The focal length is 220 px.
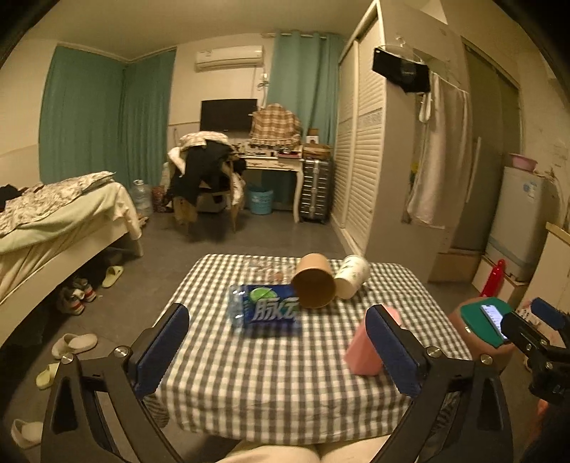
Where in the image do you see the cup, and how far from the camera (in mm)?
[362,351], 255 mm

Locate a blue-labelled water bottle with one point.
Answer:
[263, 309]

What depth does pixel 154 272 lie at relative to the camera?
53.31 inches

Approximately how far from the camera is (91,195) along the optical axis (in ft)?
2.938

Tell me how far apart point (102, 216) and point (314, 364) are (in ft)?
4.599

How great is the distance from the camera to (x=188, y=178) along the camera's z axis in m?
1.523

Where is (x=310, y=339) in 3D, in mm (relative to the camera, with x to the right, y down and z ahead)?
(54, 156, 332)

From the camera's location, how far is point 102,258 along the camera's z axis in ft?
4.567

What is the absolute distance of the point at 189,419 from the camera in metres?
0.220

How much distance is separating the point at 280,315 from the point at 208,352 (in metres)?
0.128

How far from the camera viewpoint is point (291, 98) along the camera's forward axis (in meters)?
2.272

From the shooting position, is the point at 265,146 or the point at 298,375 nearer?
the point at 298,375

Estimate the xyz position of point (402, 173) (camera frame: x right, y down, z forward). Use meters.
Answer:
(0.740, -0.417, 1.093)

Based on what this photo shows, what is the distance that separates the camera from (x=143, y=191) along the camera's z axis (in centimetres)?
228.6

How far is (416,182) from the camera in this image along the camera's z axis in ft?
3.606

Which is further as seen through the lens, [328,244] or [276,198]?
[276,198]

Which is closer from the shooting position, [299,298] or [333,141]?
[299,298]

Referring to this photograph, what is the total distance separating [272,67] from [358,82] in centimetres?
126.9

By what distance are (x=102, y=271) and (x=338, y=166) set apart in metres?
2.472
